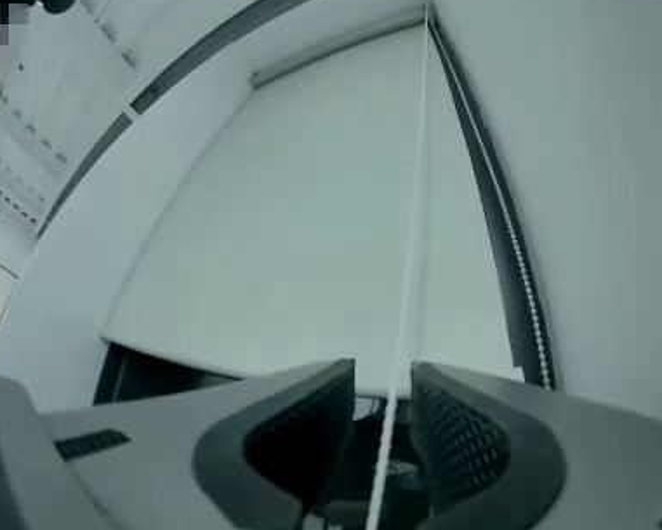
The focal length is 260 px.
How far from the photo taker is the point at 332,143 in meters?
0.44

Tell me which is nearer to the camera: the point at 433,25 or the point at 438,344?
the point at 438,344

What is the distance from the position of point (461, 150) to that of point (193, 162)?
749 millimetres

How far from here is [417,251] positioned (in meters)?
0.27

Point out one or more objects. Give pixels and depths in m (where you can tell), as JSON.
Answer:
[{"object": "chain", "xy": [417, 165]}, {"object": "blind", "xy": [303, 198], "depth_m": 0.402}]

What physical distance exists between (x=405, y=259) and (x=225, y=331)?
25.3cm

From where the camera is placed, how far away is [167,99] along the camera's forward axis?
0.63 metres

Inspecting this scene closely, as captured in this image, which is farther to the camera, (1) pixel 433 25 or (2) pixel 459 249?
(1) pixel 433 25

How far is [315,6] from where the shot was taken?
64.6 centimetres

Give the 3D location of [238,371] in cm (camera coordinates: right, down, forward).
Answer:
(-11.1, 12.7, 30.7)

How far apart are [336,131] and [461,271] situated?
364mm

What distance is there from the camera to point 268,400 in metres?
0.07

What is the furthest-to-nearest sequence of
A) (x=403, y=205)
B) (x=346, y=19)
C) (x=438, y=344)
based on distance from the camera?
(x=346, y=19)
(x=403, y=205)
(x=438, y=344)

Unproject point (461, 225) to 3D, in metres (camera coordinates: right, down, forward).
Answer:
(0.143, -0.042, 0.262)

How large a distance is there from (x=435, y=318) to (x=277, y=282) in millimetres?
202

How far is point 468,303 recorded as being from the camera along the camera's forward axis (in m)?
0.22

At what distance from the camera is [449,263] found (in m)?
0.25

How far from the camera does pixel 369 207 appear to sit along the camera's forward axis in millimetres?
333
